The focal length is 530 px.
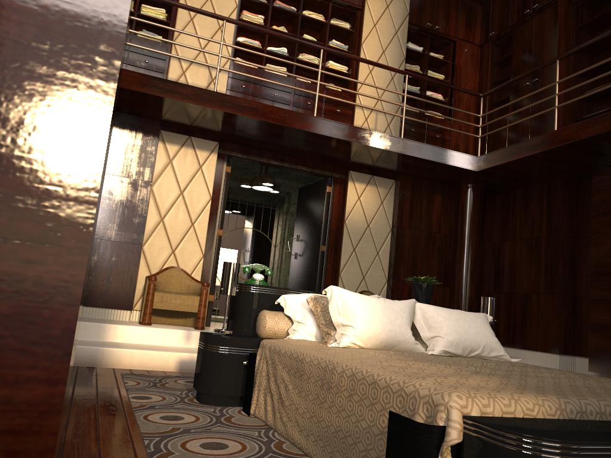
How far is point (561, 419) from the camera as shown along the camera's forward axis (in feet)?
4.57

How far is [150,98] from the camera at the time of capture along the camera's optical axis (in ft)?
15.0

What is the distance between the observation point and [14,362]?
570 millimetres

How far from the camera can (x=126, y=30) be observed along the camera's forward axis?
69cm

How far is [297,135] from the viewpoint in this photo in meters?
5.12

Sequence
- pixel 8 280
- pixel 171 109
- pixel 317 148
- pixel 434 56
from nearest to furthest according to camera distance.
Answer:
1. pixel 8 280
2. pixel 171 109
3. pixel 317 148
4. pixel 434 56

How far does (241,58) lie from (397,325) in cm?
434

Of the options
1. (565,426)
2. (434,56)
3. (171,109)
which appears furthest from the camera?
(434,56)

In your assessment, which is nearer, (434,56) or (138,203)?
(138,203)

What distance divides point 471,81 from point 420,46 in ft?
2.63

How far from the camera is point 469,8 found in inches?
272

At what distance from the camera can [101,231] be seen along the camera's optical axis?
482 cm

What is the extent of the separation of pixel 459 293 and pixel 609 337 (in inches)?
64.0

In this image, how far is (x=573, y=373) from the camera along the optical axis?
2336 mm

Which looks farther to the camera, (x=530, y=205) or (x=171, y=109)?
(x=530, y=205)

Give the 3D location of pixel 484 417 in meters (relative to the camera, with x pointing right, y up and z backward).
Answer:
(0.44, -0.46, -1.30)

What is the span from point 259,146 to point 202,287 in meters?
1.71

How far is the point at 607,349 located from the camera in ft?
14.7

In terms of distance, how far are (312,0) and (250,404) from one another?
5.10 m

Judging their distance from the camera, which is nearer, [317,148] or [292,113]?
[292,113]

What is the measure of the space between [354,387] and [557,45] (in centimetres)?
535

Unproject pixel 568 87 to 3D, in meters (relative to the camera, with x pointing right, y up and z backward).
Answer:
(2.82, 1.52, -5.68)

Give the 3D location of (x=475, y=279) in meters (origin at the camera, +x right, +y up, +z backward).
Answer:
(1.88, -0.56, -5.85)
